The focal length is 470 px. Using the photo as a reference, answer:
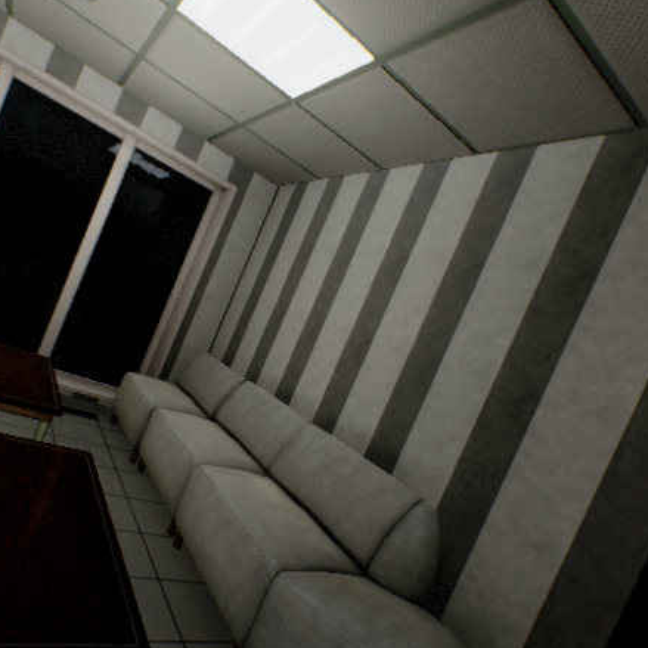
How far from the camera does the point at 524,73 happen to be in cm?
254

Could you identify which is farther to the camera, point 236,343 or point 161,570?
point 236,343

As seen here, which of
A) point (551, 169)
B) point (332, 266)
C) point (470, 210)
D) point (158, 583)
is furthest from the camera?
point (332, 266)

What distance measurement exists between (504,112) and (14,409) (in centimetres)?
361

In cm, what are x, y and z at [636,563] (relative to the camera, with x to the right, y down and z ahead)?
(121, 94, 191)

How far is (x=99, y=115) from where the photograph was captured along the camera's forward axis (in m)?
4.74

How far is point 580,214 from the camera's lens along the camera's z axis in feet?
8.85

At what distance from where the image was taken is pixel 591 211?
2661 mm

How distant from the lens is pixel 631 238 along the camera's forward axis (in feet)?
8.04

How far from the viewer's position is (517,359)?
8.63 ft

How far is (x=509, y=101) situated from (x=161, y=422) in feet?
11.0

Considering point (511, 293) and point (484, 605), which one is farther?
point (511, 293)

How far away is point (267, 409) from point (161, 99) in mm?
3181

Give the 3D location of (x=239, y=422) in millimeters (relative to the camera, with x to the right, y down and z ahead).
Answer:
(-769, 897, 4125)

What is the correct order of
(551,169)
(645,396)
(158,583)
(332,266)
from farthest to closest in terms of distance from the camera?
(332,266)
(551,169)
(158,583)
(645,396)

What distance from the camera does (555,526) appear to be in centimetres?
217

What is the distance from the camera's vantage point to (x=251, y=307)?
17.3ft

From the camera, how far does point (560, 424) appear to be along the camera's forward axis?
92.0 inches

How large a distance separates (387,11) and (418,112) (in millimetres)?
817

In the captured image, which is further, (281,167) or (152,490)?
(281,167)

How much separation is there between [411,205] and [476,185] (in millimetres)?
559

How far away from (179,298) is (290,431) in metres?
2.64

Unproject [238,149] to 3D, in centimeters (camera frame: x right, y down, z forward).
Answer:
(-95, -185, 515)
